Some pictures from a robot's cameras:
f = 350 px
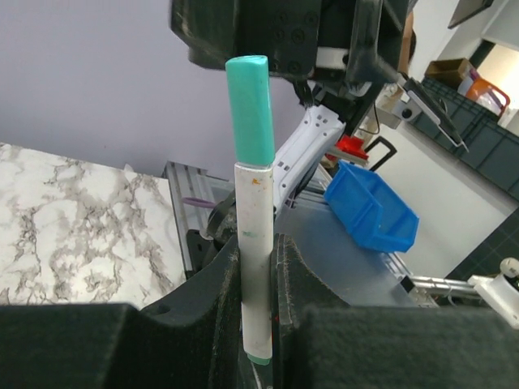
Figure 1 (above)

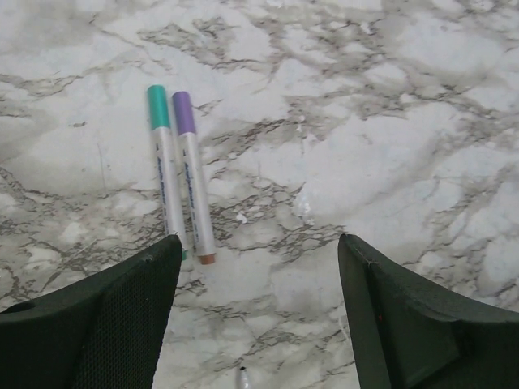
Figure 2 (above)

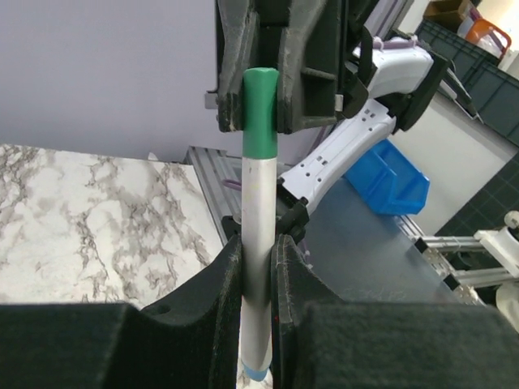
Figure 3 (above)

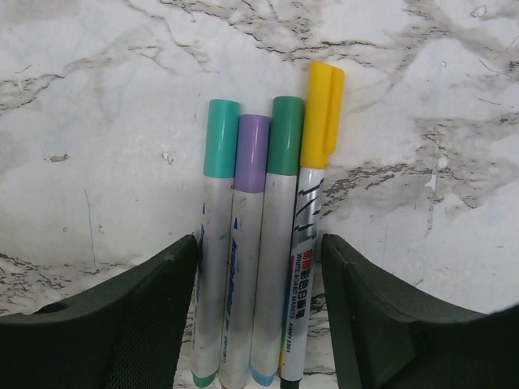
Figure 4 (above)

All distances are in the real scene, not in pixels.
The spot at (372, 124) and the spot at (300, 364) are 0.107 m apart.
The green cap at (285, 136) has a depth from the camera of 0.137 m.
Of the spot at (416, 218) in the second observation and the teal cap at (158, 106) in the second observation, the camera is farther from the spot at (416, 218) in the second observation.
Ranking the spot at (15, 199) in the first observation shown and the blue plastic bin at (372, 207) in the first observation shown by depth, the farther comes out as the blue plastic bin at (372, 207) in the first observation shown.
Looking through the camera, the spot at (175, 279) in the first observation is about 0.502 m away.
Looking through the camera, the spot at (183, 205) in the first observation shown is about 0.648 m away.
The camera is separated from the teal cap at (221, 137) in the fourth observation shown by 0.138 m.
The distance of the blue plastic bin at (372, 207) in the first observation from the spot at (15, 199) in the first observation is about 0.669 m.
